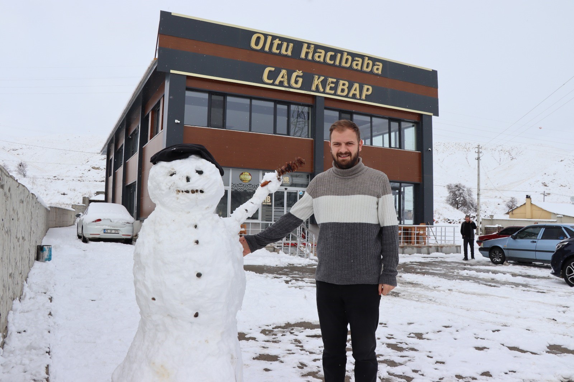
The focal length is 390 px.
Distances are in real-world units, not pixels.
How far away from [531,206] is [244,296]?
50.3 meters

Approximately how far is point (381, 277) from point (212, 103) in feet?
41.0

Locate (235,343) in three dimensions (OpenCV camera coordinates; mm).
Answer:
(-313, 931, 2369)

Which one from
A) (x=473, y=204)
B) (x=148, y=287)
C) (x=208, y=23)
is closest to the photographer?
(x=148, y=287)

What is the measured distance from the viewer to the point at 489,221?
36.9 metres

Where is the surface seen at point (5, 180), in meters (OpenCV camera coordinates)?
(-2.38, -0.09, 3.27)

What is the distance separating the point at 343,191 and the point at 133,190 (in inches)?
721

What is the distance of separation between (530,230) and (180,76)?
12123 millimetres

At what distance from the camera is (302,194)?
48.9 ft

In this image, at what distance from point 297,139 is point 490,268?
7.88 metres

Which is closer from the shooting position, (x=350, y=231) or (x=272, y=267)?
(x=350, y=231)

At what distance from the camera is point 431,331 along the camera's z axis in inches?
178

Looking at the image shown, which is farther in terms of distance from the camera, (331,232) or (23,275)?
(23,275)

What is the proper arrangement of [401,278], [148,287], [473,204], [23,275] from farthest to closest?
[473,204] > [401,278] > [23,275] > [148,287]

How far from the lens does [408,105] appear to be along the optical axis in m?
17.1

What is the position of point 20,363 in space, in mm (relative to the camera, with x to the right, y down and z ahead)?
(-1974, 1285, 2875)

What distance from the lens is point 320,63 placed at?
15.4 meters

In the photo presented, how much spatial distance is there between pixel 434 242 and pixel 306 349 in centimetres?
1530

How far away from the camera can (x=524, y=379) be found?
317cm

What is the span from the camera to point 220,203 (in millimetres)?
13547

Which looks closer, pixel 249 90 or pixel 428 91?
pixel 249 90

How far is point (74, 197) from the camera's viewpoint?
194 ft

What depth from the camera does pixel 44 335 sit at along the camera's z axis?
3514 mm
